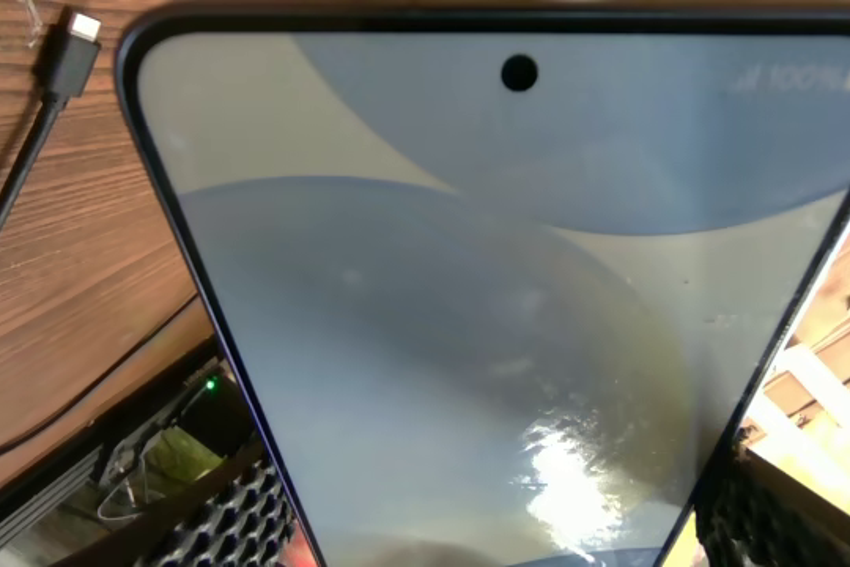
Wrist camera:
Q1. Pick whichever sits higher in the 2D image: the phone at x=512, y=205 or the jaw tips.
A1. the phone at x=512, y=205

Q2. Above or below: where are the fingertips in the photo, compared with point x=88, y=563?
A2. above

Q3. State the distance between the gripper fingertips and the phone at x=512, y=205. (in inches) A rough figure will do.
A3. 2

